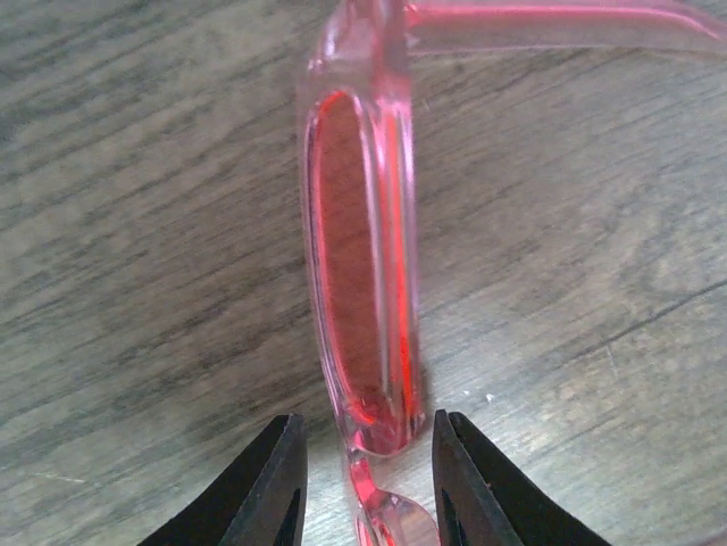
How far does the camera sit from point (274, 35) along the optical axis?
0.271 feet

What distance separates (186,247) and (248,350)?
0.97 inches

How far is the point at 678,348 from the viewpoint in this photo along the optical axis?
11.0 cm

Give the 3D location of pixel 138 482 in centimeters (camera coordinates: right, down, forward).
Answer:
(-5.0, 4.5, 9.6)

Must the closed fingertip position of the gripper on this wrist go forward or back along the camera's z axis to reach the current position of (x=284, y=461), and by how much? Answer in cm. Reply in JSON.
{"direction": "back", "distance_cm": 2.2}

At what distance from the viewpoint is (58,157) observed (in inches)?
3.21

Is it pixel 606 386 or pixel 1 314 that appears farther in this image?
pixel 606 386

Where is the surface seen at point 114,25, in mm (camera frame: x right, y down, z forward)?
(-45, -45, 79)

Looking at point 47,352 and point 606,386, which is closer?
point 47,352

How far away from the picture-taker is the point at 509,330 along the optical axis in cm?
10.2

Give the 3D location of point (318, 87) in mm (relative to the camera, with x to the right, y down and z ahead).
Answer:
(-10, -37, 85)

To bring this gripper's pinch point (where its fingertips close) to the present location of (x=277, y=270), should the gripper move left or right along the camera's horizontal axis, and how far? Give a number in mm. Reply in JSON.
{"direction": "left", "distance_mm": 19}

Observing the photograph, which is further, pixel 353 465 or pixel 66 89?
pixel 353 465

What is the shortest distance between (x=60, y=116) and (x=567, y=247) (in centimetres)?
10.5

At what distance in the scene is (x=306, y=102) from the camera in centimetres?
8.6

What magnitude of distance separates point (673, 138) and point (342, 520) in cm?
11.6

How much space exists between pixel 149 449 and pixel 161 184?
5.6 centimetres

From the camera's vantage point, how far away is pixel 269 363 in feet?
0.312

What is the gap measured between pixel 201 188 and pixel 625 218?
0.092 m

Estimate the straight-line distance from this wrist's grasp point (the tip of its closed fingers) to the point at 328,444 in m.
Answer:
0.012

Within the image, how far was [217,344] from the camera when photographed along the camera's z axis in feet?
0.304

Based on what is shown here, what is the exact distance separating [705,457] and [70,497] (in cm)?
15.6

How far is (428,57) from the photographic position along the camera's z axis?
0.286 feet

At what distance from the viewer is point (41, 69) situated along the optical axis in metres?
0.078

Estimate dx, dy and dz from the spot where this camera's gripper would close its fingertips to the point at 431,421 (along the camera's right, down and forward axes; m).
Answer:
(0.014, -0.001, 0.008)
